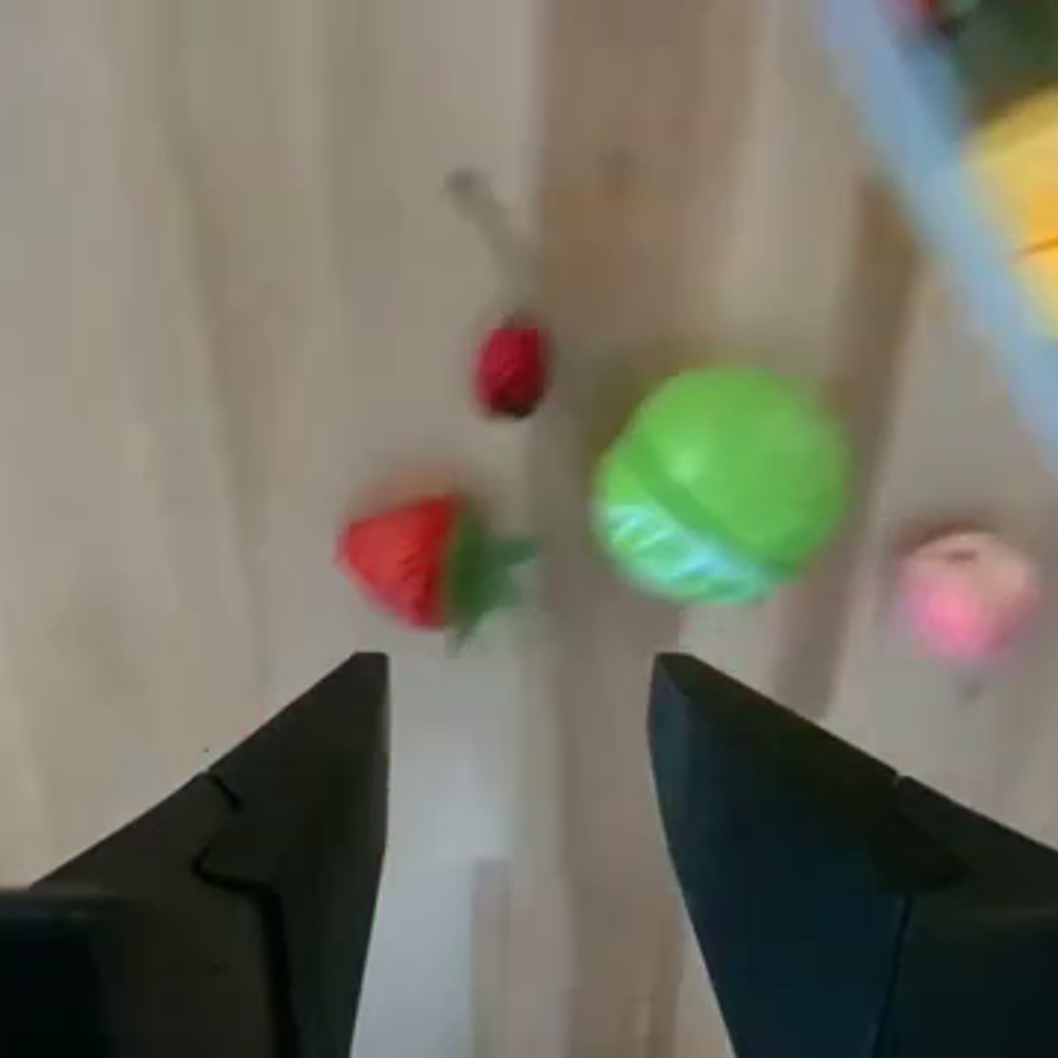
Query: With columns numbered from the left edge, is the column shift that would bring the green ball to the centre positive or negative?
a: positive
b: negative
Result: b: negative
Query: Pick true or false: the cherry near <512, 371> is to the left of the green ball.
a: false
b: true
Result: b: true
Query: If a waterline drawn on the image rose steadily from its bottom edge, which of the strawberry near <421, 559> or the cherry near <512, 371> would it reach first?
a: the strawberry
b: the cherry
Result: a: the strawberry
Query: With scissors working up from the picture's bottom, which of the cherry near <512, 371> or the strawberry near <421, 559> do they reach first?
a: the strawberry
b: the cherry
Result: a: the strawberry
